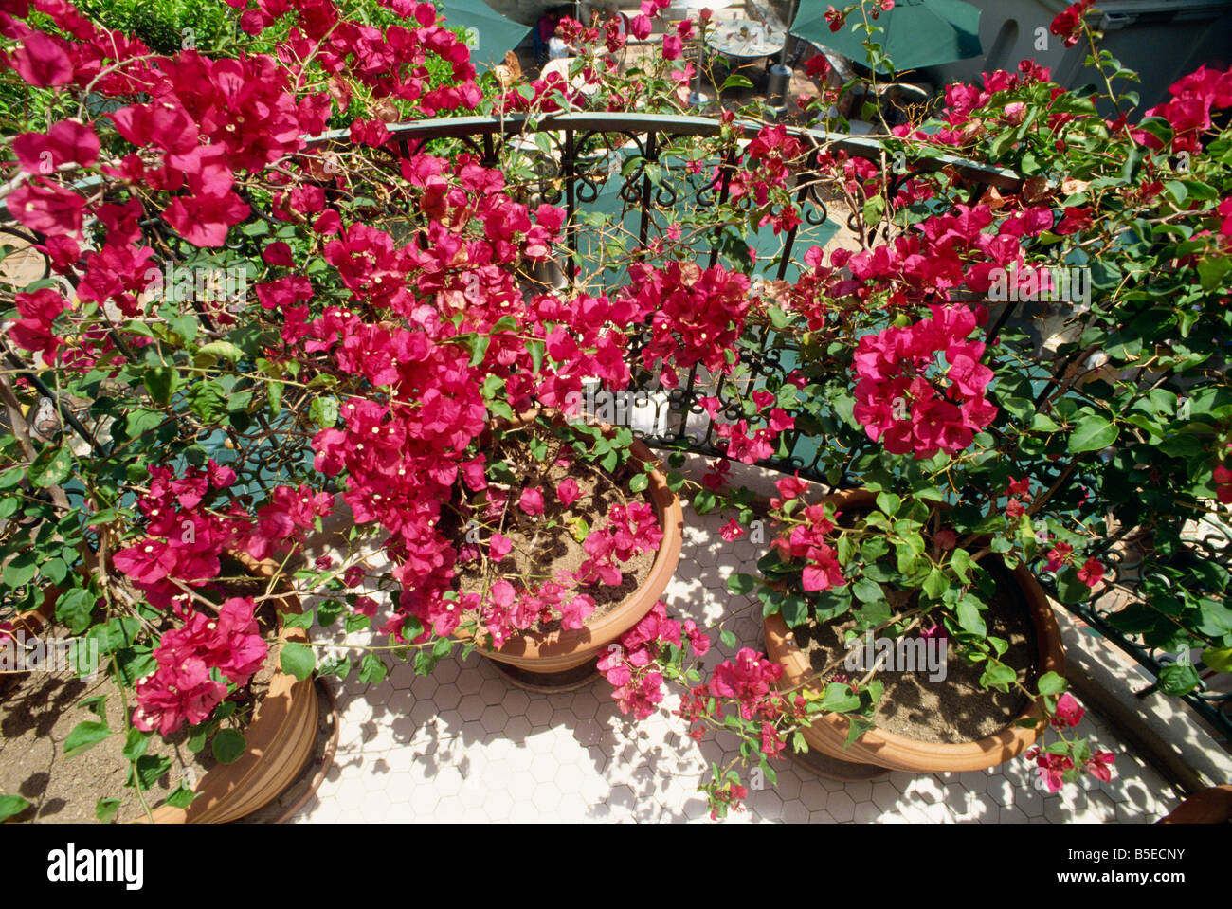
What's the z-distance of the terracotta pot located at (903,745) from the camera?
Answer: 105.6cm
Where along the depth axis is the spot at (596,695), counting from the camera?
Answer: 130.6cm
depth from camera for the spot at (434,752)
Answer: 124.2cm
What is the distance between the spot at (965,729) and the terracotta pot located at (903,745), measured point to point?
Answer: 11.2cm
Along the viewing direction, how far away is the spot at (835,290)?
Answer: 102.5cm
